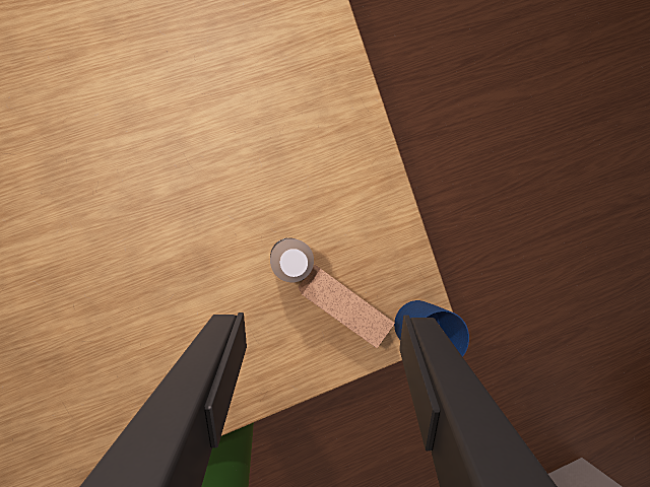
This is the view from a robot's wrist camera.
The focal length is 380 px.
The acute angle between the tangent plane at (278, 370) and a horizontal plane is 0°.
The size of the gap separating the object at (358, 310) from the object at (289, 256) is 10 mm.
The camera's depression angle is 82°.
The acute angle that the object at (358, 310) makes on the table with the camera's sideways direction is 37°.
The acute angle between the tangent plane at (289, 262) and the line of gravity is 90°.
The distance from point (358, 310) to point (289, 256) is 123 mm.
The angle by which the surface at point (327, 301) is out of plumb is 90°.
